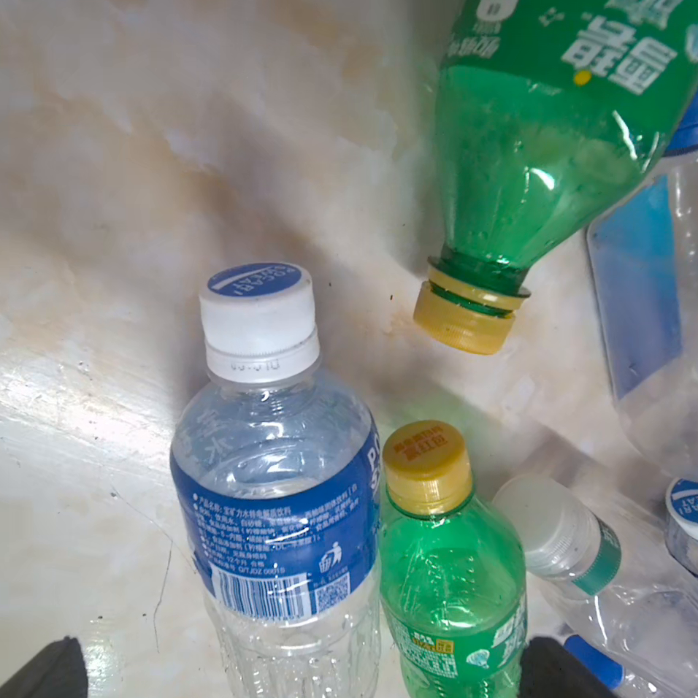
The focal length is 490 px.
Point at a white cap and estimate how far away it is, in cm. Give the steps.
Pixel: (258, 298)
Edges: (252, 263), (266, 382)
Size in pixels = sqrt((266 - 252)**2 + (382 - 263)**2) = 120 px
Real size ~ 3.0 cm
Distance = focal length * real size / size in pixels = 490 * 3.0 / 120 = 12.2 cm
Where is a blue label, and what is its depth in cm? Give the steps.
Pixel: (282, 553)
Edges: (192, 547), (378, 516)
Size in pixels = sqrt((378 - 192)**2 + (547 - 516)**2) = 189 px
Real size ~ 5.5 cm
Distance = focal length * real size / size in pixels = 490 * 5.5 / 189 = 14.3 cm
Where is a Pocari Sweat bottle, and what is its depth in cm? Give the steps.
Pixel: (277, 456)
Edges: (181, 505), (378, 505)
Size in pixels = 378 - 181 = 197 px
Real size ~ 5.7 cm
Distance = focal length * real size / size in pixels = 490 * 5.7 / 197 = 14.2 cm
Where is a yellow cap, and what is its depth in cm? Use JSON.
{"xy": [423, 450], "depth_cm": 17.2}
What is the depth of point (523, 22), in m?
0.11
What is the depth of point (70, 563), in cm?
18.8
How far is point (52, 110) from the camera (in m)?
0.12
